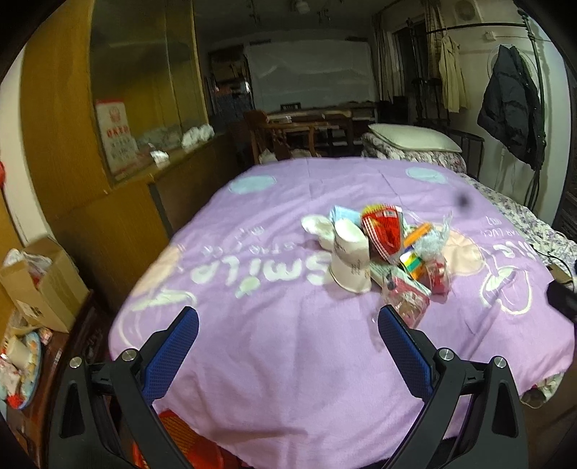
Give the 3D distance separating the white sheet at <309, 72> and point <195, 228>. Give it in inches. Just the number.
129.9

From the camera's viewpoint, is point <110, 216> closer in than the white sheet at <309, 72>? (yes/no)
yes

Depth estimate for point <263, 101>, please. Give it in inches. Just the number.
110.5

